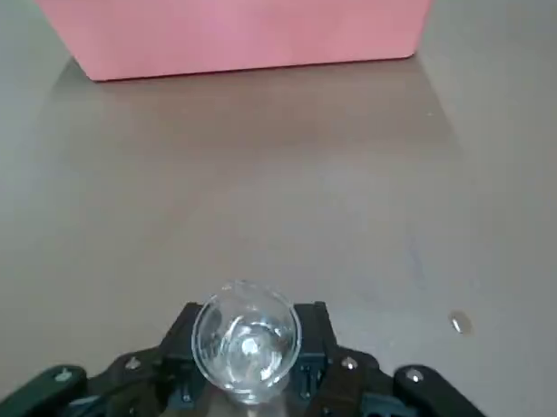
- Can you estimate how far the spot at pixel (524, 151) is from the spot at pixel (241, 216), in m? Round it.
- Estimated: 0.19 m.
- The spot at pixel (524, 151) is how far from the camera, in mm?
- That's 230 mm.
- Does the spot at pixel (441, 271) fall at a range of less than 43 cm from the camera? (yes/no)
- yes
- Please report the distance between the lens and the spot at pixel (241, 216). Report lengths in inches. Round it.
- 9 in, roughly.
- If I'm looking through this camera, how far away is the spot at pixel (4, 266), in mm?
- The camera is 207 mm from the spot at pixel (4, 266).
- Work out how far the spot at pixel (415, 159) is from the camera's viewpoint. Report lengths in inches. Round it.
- That's 9 in.
